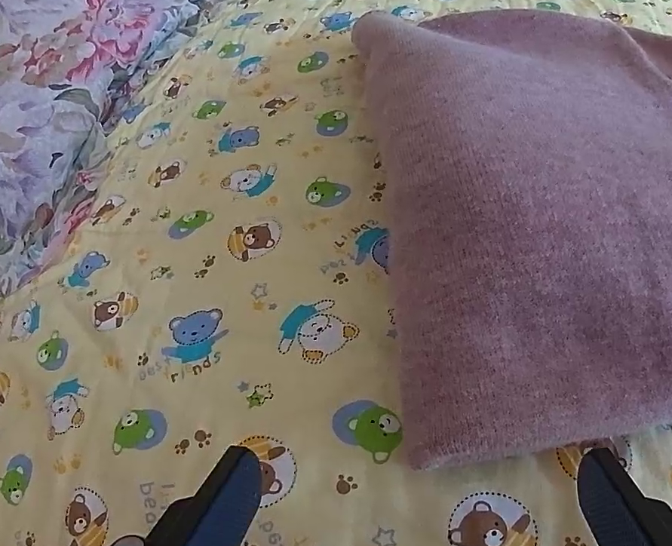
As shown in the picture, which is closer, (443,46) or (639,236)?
(639,236)

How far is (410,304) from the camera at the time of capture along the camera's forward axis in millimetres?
161

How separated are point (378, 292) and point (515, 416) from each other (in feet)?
0.324

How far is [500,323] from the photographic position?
142 millimetres

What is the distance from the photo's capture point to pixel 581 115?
0.178m

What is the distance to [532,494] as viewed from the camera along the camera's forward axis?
5.51 inches

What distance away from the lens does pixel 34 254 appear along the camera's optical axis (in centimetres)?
29.5

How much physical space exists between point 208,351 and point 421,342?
0.108 metres

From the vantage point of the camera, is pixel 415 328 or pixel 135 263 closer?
pixel 415 328

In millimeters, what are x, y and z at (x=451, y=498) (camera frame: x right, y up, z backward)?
(39, -79, -145)

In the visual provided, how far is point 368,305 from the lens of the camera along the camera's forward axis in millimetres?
212

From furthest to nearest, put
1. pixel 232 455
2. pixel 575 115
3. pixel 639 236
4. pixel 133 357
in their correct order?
pixel 133 357
pixel 575 115
pixel 639 236
pixel 232 455

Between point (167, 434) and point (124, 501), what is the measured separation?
0.120 feet

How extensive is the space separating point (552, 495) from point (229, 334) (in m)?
0.157

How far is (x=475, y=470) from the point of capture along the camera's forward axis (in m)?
0.150

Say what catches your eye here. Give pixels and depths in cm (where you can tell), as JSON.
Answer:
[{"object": "flat rectangular garment", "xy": [594, 243], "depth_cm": 13.9}, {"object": "crumpled lilac floral cloth", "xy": [6, 122]}]

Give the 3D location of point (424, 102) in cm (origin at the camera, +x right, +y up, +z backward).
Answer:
(3.6, 7.6, -19.3)

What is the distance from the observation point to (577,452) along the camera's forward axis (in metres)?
0.145
